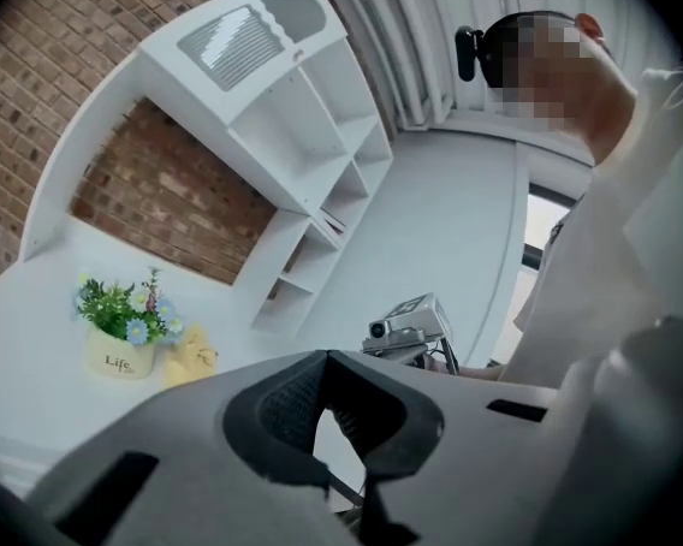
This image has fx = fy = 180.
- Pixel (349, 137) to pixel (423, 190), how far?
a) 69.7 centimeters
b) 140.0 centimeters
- a)
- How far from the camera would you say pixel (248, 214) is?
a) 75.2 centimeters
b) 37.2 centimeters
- a)
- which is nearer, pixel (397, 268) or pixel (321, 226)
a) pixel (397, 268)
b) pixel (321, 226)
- b)
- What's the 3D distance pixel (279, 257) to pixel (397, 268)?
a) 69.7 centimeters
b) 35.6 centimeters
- a)
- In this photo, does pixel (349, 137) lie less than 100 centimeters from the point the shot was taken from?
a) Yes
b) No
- a)
